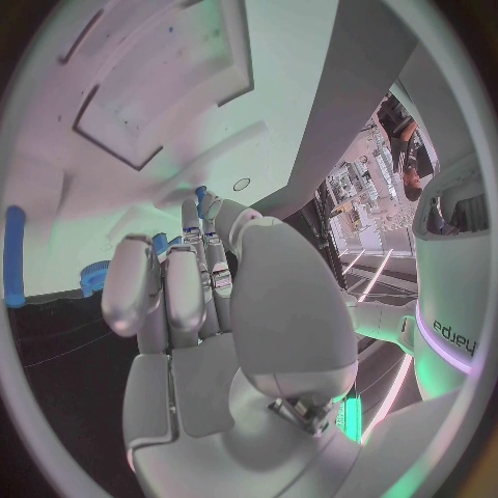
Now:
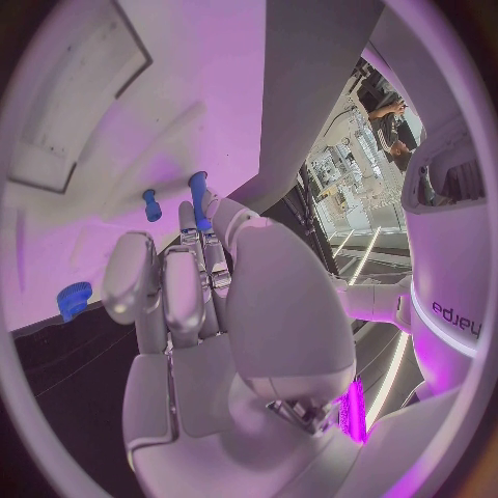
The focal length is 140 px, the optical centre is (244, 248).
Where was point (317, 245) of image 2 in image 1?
[330, 259]
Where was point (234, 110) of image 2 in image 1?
[284, 132]
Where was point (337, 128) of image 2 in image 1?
[356, 145]
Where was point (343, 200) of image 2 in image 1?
[357, 218]
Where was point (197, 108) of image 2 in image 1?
[259, 126]
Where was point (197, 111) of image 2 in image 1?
[258, 129]
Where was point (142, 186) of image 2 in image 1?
[197, 182]
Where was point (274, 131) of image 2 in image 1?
[308, 151]
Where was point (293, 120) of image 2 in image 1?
[324, 144]
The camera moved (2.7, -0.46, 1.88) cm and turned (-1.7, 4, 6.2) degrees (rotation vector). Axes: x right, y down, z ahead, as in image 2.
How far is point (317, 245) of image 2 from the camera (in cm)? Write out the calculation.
Same point in image 1: (330, 259)
Lens distortion: too large to triangulate
Depth ≈ 64.7 cm
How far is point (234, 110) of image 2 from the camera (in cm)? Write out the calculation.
Same point in image 1: (284, 132)
Lens distortion: too large to triangulate
Depth ≈ 9.0 cm
